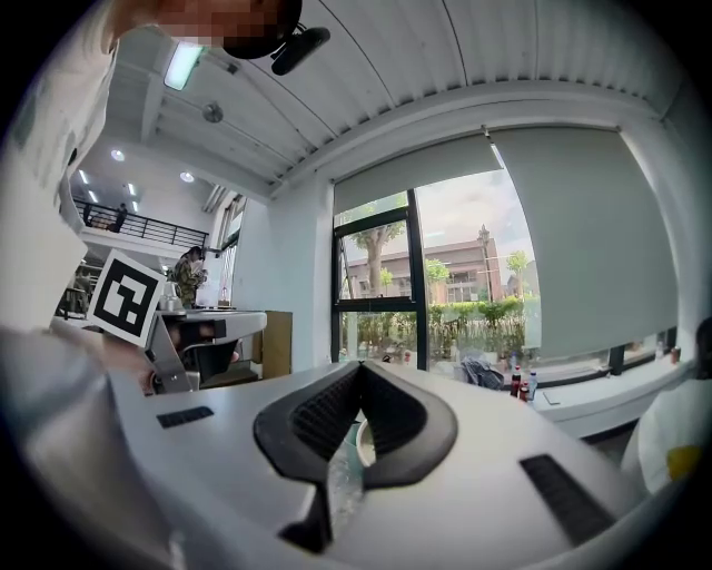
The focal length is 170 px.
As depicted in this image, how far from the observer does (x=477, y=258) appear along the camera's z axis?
1.087 m

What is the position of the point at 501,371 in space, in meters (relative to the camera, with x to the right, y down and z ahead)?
(0.907, 0.596, 0.831)

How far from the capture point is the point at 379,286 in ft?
5.182

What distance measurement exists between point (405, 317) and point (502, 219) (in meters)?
1.111

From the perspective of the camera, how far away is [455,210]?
1192 millimetres

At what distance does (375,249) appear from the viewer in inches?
65.09

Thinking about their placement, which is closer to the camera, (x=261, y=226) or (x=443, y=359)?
(x=443, y=359)

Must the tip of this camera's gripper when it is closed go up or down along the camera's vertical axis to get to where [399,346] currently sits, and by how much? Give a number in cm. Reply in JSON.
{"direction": "down", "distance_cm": 55.7}

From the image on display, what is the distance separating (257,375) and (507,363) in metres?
2.546

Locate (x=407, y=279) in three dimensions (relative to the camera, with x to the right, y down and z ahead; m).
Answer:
(0.395, -0.001, 1.430)

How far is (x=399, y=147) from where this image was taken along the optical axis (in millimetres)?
1437

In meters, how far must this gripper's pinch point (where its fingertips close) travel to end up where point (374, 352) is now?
1.636

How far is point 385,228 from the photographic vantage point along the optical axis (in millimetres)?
1612

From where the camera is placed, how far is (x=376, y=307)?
4.918 feet

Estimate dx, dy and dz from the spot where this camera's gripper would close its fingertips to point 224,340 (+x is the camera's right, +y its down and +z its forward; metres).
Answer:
(-0.132, 0.008, 0.030)

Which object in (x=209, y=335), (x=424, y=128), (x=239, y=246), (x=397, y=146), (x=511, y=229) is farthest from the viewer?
(x=239, y=246)

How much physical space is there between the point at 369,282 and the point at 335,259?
47.7 centimetres

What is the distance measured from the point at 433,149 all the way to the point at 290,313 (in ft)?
7.214

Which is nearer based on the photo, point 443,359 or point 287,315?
point 443,359

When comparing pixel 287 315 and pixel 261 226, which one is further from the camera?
pixel 261 226

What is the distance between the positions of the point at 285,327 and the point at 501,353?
1.994 m

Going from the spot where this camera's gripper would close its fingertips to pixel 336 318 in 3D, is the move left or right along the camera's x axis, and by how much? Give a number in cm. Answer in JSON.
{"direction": "left", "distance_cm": 26.7}

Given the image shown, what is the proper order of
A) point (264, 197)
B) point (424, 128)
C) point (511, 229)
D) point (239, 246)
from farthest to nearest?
point (239, 246)
point (264, 197)
point (424, 128)
point (511, 229)

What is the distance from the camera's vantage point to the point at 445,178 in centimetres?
123.6

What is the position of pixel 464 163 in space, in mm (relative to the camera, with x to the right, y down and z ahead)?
(885, -1014, 1150)

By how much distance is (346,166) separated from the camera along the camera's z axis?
5.694 ft

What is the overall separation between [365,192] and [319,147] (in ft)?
3.007
